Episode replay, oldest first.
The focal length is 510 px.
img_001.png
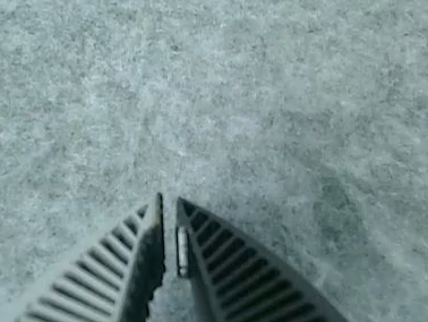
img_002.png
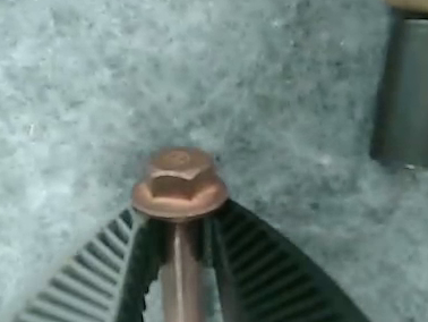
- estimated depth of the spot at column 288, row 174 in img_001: 19 cm.
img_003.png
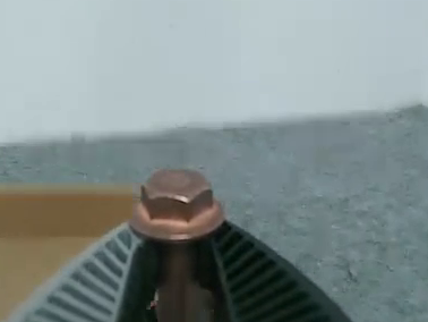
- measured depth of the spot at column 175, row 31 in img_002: 12 cm.
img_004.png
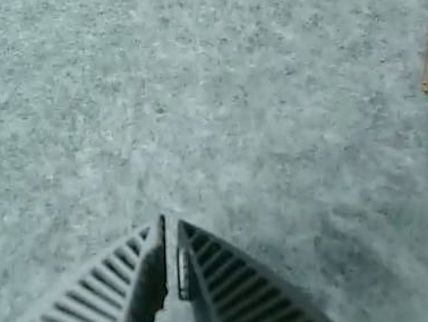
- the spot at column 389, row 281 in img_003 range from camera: 40 cm.
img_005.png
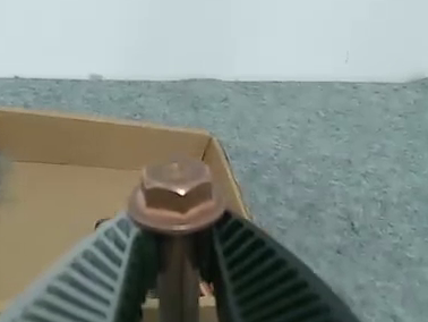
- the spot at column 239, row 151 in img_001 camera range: 19 cm.
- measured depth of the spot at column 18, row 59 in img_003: 43 cm.
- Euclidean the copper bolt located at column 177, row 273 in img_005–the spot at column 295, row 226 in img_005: 29 cm.
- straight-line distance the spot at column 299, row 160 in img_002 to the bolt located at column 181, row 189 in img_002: 3 cm.
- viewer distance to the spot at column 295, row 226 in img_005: 40 cm.
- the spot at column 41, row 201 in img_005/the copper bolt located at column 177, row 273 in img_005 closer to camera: The copper bolt located at column 177, row 273 in img_005.
